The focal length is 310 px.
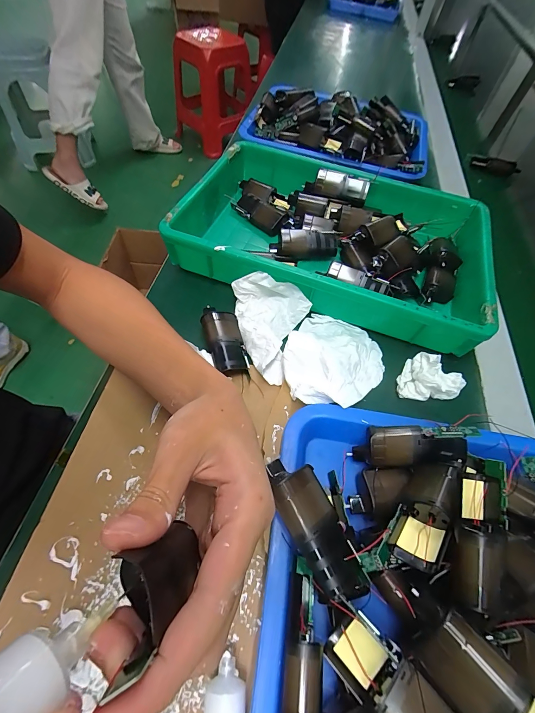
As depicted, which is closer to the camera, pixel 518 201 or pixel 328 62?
pixel 328 62

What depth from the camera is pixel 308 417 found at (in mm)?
271

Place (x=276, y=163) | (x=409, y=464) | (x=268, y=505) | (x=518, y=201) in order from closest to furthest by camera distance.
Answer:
(x=268, y=505) < (x=409, y=464) < (x=276, y=163) < (x=518, y=201)

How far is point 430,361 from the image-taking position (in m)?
0.31

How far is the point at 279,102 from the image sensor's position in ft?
2.05

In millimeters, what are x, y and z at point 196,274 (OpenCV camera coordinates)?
(-90, -104, 390)

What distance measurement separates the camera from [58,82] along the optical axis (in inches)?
49.98

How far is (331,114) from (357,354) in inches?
20.66

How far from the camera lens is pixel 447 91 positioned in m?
0.93

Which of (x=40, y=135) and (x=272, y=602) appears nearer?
(x=272, y=602)

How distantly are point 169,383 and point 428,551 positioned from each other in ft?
0.70

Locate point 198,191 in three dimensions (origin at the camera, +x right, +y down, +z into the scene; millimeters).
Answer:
(-89, -212, 395)

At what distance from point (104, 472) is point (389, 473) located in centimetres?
24.2

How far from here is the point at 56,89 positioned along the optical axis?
4.207 feet

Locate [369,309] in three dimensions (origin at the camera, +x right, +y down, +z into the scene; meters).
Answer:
(0.109, -0.051, 0.328)

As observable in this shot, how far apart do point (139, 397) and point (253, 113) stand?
59.5 cm

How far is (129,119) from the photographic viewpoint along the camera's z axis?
73.62 inches

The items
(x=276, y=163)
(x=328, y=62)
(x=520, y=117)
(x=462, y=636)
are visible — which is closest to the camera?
(x=462, y=636)

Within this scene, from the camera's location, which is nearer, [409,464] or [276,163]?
[409,464]

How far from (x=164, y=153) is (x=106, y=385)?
7.369 ft

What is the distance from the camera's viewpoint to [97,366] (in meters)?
1.24

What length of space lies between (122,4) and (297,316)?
2.14m

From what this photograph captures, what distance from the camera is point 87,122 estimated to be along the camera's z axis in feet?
4.43
